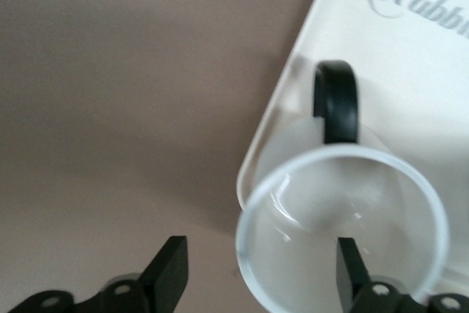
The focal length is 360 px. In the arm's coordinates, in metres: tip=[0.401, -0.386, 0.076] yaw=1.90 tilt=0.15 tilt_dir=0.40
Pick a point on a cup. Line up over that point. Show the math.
Cup: pixel (330, 183)
Spot straight below the gripper: (262, 250)
Error right in the picture ≈ 0.044 m
Error up in the picture ≈ 0.006 m
Picture right, in the arm's axes = (cos(yaw), sin(yaw)) = (cos(1.90), sin(1.90)) = (-0.323, 0.946)
Picture up, in the arm's axes = (-sin(yaw), cos(yaw)) = (-0.946, -0.323)
Move = error right · picture right + error up · picture up = 0.044 · (-0.323, 0.946) + 0.006 · (-0.946, -0.323) = (-0.020, 0.040) m
Goal = tip + move = (0.401, -0.386) + (-0.020, 0.040) = (0.381, -0.346) m
Distance to move = √((-0.020)² + 0.040²) = 0.045 m
Lined up before the move (within 0.02 m)? 0.045 ≥ 0.02, so no
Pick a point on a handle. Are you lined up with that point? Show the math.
Handle: pixel (334, 86)
Spot straight below the gripper: (262, 250)
Error right in the picture ≈ 0.035 m
Error up in the picture ≈ 0.080 m
Picture right, in the arm's axes = (cos(yaw), sin(yaw)) = (cos(1.90), sin(1.90)) = (-0.323, 0.946)
Picture up, in the arm's axes = (-sin(yaw), cos(yaw)) = (-0.946, -0.323)
Move = error right · picture right + error up · picture up = 0.035 · (-0.323, 0.946) + 0.080 · (-0.946, -0.323) = (-0.087, 0.007) m
Goal = tip + move = (0.401, -0.386) + (-0.087, 0.007) = (0.314, -0.379) m
Distance to move = √((-0.087)² + 0.007²) = 0.087 m
Lined up (within 0.02 m)? 0.087 ≥ 0.02, so no
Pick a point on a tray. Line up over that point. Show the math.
Tray: pixel (451, 21)
Spot straight below the gripper: (262, 250)
Error right in the picture ≈ 0.118 m
Error up in the picture ≈ 0.110 m
Picture right, in the arm's axes = (cos(yaw), sin(yaw)) = (cos(1.90), sin(1.90)) = (-0.323, 0.946)
Picture up, in the arm's axes = (-sin(yaw), cos(yaw)) = (-0.946, -0.323)
Move = error right · picture right + error up · picture up = 0.118 · (-0.323, 0.946) + 0.110 · (-0.946, -0.323) = (-0.142, 0.076) m
Goal = tip + move = (0.401, -0.386) + (-0.142, 0.076) = (0.259, -0.310) m
Distance to move = √((-0.142)² + 0.076²) = 0.161 m
Lined up before the move (within 0.02 m)? 0.161 ≥ 0.02, so no
